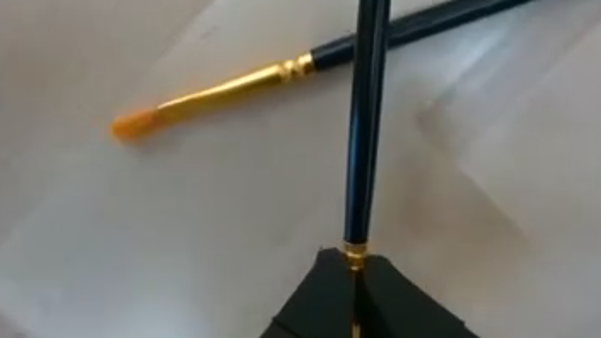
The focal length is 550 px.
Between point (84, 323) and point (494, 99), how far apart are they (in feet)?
0.335

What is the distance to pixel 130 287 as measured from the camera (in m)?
0.123

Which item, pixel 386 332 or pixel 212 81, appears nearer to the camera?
pixel 386 332

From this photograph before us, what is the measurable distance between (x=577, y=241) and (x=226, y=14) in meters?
0.087

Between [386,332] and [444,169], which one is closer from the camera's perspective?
[386,332]

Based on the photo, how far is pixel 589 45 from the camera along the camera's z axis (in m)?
0.107

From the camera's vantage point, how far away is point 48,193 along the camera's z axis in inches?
4.63

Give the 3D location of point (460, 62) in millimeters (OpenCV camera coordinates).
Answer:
(31, -21, 108)

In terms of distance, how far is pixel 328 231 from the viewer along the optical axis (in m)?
0.119

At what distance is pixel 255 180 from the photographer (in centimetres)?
11.6

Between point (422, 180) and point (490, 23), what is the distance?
0.110ft

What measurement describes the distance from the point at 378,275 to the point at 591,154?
0.177 ft

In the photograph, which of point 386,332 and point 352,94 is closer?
point 386,332

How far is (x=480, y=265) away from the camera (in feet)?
0.394

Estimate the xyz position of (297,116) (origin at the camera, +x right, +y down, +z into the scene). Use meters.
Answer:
(-0.001, -0.010, 0.112)

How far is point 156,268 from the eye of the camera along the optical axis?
0.400 feet

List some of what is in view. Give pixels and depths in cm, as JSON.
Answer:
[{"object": "thin black-handled brush", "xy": [367, 57], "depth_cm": 10.5}]

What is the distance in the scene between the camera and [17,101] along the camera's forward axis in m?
0.112
